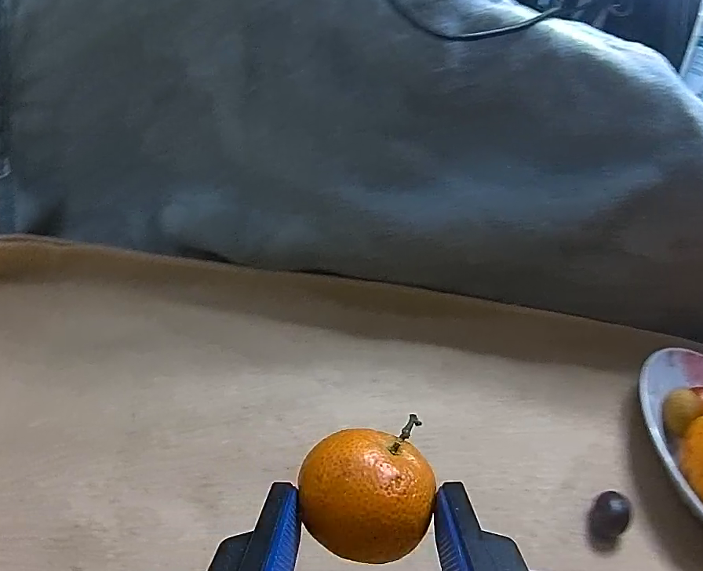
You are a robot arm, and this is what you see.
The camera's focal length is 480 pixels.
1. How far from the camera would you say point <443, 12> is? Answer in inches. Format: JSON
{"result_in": 7.9}
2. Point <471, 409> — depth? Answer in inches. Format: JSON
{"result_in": 9.3}
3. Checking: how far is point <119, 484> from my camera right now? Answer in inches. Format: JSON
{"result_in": 6.4}
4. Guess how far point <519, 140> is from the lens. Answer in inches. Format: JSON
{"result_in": 9.2}
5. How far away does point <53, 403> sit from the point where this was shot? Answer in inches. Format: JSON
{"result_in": 7.3}
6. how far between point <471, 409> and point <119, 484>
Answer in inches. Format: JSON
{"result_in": 6.7}
